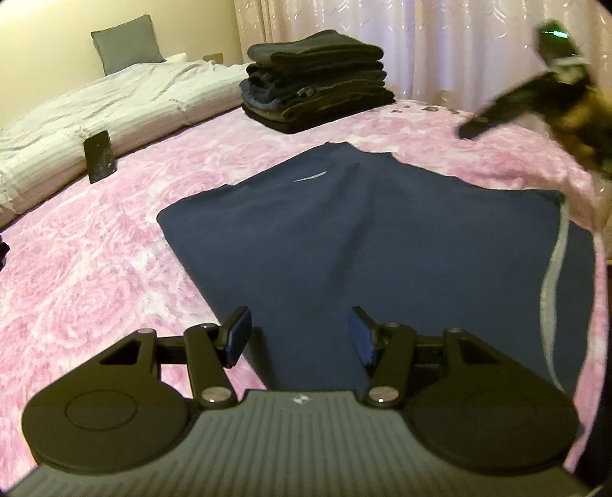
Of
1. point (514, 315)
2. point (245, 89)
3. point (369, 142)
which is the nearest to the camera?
point (514, 315)

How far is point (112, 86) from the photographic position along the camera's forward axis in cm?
99.2

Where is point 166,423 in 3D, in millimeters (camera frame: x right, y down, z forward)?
(-29, 39, 48)

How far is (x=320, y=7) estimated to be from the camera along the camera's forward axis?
1153 millimetres

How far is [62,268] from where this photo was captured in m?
0.287

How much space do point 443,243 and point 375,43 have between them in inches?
53.32

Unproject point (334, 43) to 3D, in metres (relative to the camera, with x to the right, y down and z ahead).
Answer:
(0.083, -0.486, 0.553)

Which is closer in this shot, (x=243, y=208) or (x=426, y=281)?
(x=426, y=281)

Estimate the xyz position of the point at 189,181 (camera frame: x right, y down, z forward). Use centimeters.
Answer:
(-18.1, -10.5, 43.6)

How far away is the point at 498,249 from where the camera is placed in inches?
8.17

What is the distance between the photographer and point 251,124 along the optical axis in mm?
668

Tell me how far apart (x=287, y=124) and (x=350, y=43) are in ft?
0.894

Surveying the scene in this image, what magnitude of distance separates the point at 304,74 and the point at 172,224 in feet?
1.455

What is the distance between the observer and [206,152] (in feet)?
1.768

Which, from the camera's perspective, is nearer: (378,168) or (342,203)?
(342,203)

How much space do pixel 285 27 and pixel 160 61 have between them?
82.6 cm

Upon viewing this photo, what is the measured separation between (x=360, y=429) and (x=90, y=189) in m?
0.662

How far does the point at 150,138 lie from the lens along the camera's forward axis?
669 millimetres

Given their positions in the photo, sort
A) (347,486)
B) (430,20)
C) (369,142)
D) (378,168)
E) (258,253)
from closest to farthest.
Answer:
(347,486), (258,253), (378,168), (369,142), (430,20)

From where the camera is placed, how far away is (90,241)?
1.089 ft

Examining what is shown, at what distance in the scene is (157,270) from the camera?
0.891 feet

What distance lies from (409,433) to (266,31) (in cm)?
204.1

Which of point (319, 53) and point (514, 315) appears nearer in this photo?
point (514, 315)
